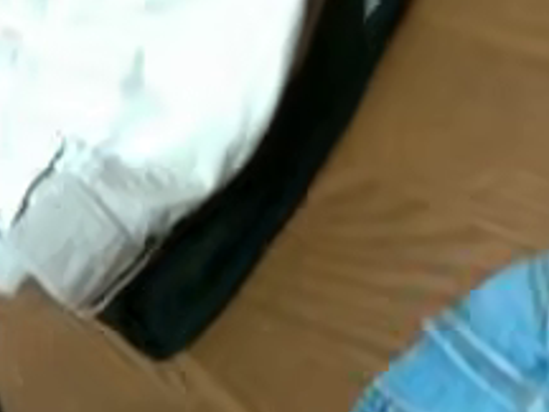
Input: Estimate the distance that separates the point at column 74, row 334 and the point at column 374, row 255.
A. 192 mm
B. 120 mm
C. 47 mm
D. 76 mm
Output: A
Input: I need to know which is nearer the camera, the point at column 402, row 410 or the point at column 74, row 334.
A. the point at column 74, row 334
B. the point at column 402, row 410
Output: B
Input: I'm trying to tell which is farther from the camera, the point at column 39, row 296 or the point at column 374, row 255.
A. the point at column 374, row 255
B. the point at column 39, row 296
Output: B
